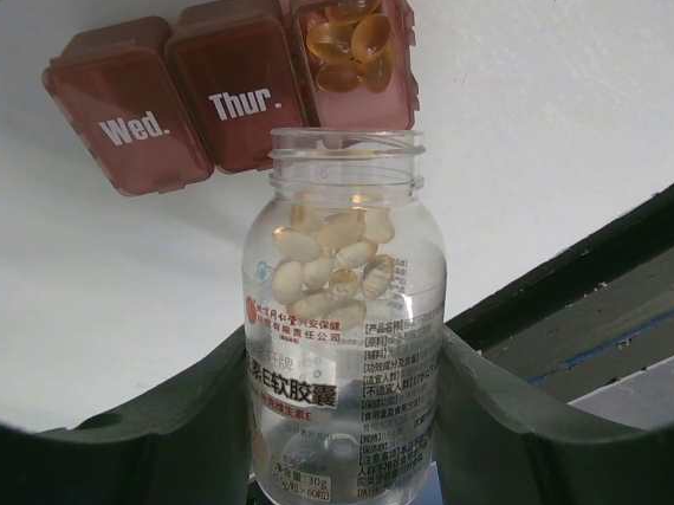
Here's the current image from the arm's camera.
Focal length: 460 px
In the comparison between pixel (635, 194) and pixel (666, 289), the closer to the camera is pixel (635, 194).
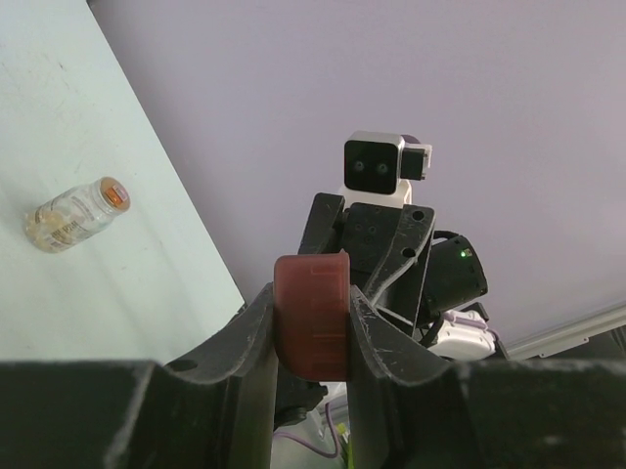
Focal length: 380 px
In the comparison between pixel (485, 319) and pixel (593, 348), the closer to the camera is pixel (485, 319).
